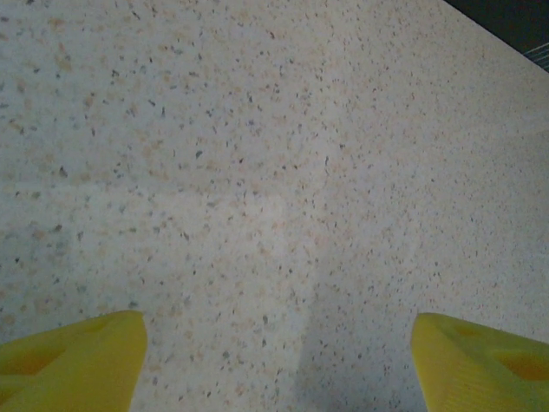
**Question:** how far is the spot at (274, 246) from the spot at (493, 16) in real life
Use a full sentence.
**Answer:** The spot at (493, 16) and the spot at (274, 246) are 38.0 centimetres apart.

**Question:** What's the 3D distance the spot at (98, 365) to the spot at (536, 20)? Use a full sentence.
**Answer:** The segment joining the spot at (98, 365) and the spot at (536, 20) has a length of 51.8 centimetres.

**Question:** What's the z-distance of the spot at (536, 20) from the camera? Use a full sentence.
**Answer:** Seen from the camera, the spot at (536, 20) lies at a depth of 38.1 centimetres.

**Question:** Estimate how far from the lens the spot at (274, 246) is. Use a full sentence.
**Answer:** The spot at (274, 246) sits 18.6 centimetres from the camera.

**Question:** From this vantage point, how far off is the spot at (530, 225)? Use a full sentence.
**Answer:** The spot at (530, 225) appears at a camera distance of 40.3 centimetres.

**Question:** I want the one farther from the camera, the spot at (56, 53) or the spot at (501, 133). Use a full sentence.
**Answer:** Between the spot at (56, 53) and the spot at (501, 133), the greater distance from the camera belongs to the spot at (501, 133).

